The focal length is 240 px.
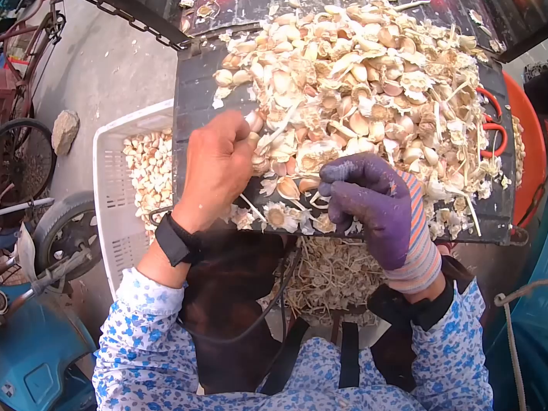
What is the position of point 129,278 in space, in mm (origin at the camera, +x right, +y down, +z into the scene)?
(-148, 74, 203)

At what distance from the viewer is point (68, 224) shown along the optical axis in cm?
60.2

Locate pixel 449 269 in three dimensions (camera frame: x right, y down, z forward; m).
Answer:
(0.289, 0.099, 0.300)

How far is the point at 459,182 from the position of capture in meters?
0.230

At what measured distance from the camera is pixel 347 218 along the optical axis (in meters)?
0.221

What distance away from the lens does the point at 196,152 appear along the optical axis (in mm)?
213

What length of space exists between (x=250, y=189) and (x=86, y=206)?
2.294 feet

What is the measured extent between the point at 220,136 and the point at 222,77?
0.134 m

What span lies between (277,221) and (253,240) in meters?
0.208

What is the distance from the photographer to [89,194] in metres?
0.626

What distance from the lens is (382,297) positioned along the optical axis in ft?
0.786

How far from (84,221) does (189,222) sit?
79.9cm

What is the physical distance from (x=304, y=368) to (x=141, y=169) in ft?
2.106

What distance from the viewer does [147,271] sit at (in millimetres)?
205

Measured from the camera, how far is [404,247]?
0.166 m

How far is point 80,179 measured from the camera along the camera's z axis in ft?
2.996

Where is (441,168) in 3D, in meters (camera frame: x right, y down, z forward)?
(0.205, -0.048, 0.236)

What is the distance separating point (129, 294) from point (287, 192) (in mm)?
210
